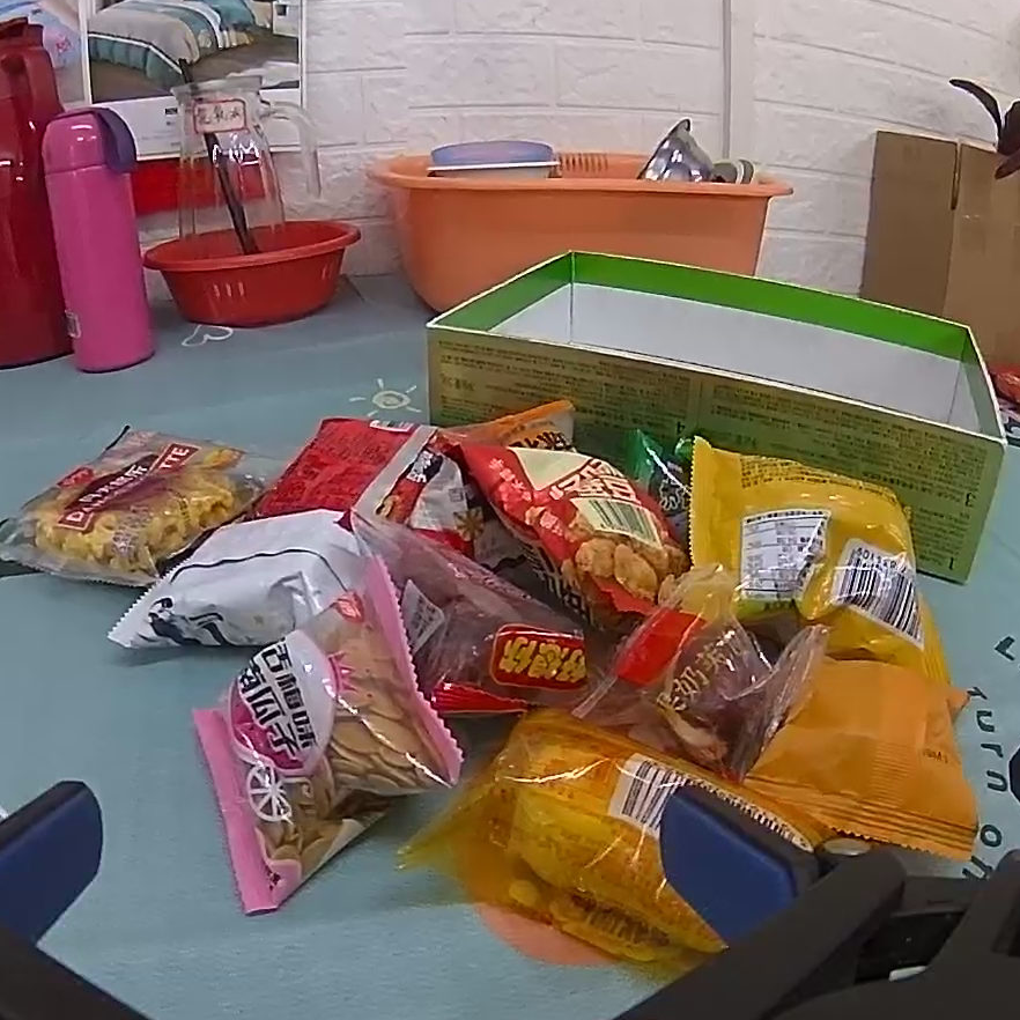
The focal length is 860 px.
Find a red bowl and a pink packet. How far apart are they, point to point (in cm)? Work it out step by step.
Red bowl: pixel (222, 287), depth ≈ 63.5 cm
Pink packet: pixel (325, 730), depth ≈ 22.0 cm
Difference in the image plane ≈ 29.3 cm
Depth difference = 63.5 - 22.0 = 41.5 cm
Total distance = sqrt(difference in the image plane^2 + depth difference^2) = sqrt(29.3^2 + 41.5^2) = 50.8 cm
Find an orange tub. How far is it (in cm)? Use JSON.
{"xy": [473, 234], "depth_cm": 57.3}
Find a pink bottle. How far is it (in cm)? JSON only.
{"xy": [87, 146], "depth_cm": 51.4}
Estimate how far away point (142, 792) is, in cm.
25.5
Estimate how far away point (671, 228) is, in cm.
56.4
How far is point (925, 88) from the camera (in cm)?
74.7
